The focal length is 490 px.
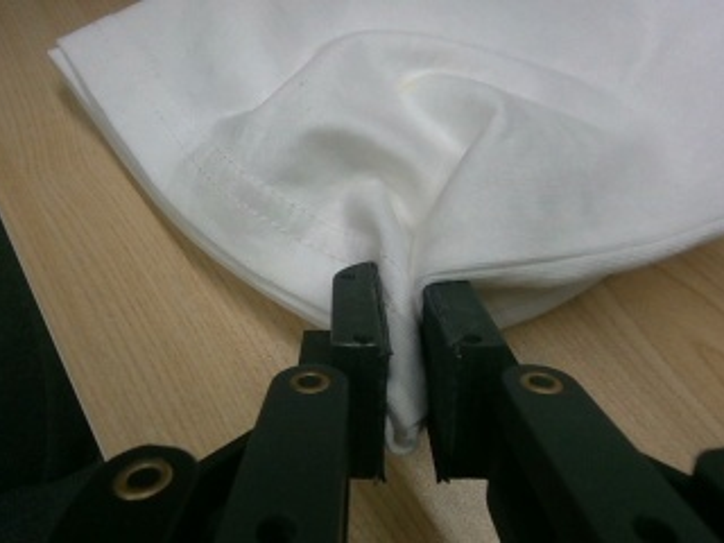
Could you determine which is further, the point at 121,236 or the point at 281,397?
the point at 121,236

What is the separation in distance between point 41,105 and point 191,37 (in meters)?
0.055

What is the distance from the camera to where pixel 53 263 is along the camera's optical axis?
0.134 meters

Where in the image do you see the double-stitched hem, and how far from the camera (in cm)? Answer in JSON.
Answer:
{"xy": [247, 197], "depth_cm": 12.8}

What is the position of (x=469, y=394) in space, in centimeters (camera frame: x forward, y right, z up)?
(7.6, 1.6, -1.9)

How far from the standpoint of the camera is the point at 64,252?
0.445ft

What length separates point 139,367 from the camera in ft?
0.400

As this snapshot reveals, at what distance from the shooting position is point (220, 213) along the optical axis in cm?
12.5

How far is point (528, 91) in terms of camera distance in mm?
155

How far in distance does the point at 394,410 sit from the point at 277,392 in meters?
0.028

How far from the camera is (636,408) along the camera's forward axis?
120 mm

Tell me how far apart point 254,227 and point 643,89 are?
138mm

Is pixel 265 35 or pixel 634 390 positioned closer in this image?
pixel 634 390

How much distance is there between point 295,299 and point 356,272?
0.018 meters

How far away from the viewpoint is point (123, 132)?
0.137 m

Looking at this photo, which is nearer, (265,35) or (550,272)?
(550,272)

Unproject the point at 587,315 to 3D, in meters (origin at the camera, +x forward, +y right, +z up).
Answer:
(0.127, 0.058, -0.011)

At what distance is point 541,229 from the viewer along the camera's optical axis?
11.8 centimetres
